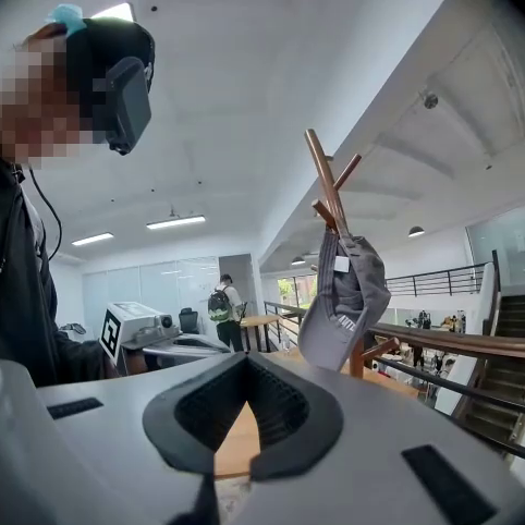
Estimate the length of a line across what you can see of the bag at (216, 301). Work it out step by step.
Physical size ≈ 52.2 cm
Endpoints: (214, 291), (222, 321)
Apparent size = √((222 - 214)² + (321 - 291)²) = 31 px
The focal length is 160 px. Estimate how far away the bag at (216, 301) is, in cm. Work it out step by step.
Depth = focal length · physical size / apparent size = 160 · 52.2 / 31 = 269.4 cm
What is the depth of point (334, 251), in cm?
32.2
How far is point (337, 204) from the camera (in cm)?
35.7
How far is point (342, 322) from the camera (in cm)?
29.4
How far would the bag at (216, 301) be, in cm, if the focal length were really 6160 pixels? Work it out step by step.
Depth = focal length · physical size / apparent size = 6160 · 52.2 / 31 = 10372.6 cm
